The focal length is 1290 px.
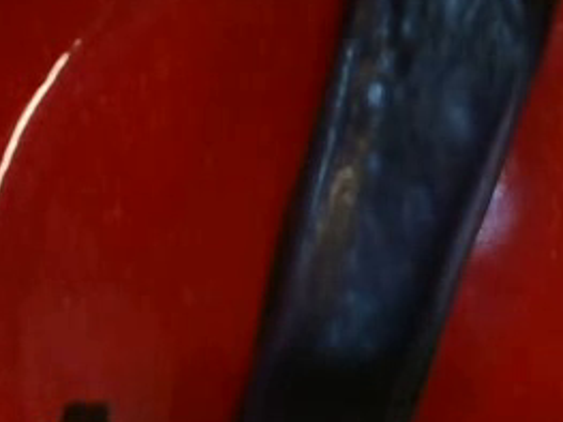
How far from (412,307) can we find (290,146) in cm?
5.5

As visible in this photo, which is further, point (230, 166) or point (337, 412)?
point (230, 166)

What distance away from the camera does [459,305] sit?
0.275 metres

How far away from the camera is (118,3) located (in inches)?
10.85

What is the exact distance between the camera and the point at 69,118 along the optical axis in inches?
10.89

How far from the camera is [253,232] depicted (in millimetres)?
276

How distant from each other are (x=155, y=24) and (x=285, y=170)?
42 millimetres

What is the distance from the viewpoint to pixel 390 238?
9.37 inches

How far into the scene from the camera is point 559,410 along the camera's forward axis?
27.3 centimetres

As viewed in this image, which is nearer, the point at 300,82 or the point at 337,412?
the point at 337,412

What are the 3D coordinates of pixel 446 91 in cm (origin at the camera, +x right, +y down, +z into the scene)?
(3.0, -2.2, 24.0)

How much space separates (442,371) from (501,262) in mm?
26

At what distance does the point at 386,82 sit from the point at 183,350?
0.075 metres

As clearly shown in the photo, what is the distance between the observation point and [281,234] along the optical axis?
0.818 ft

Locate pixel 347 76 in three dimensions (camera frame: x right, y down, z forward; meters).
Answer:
(0.012, -0.025, 0.244)

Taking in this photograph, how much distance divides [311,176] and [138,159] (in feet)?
0.162

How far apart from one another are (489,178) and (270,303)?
1.82 inches

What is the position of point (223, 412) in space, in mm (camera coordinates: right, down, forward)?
(-12, 43, 275)

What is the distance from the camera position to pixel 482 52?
9.49 inches

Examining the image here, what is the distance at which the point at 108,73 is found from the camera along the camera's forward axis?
277 mm
